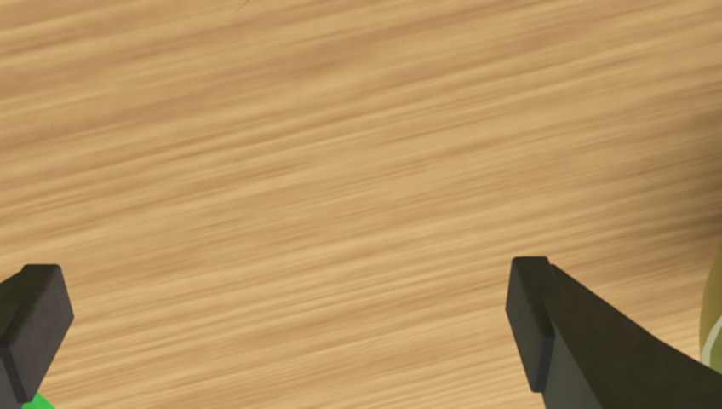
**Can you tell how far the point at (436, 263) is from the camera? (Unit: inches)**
roughly 9.4 inches

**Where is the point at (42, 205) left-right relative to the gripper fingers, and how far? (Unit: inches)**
2.7 inches to the left

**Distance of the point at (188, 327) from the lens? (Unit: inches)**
roughly 9.3 inches

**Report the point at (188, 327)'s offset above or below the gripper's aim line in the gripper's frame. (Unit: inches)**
3.3 inches down

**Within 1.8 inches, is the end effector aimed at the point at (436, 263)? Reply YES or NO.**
NO

